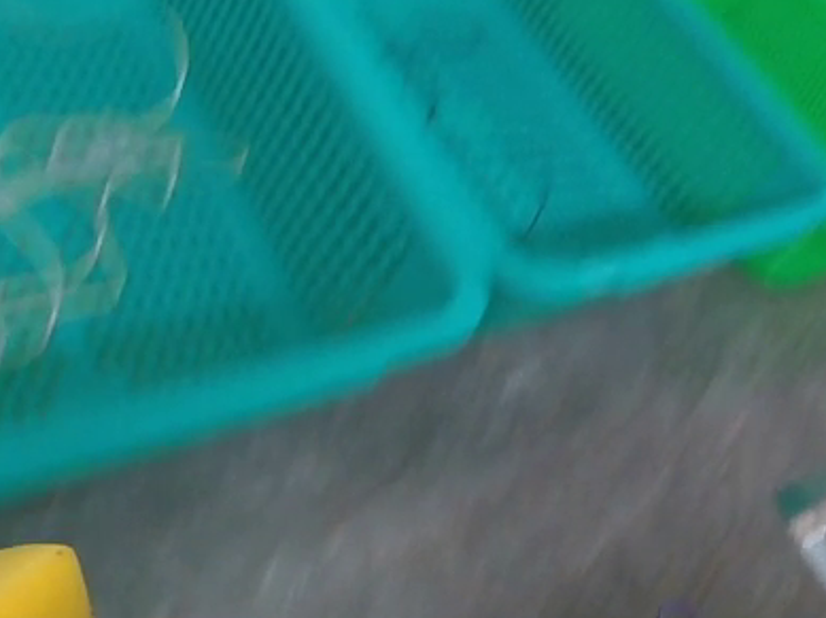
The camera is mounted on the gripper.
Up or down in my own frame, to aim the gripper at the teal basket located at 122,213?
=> down
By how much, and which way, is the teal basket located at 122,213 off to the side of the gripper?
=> left 0.178 m
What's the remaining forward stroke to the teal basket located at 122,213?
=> 0.303 m
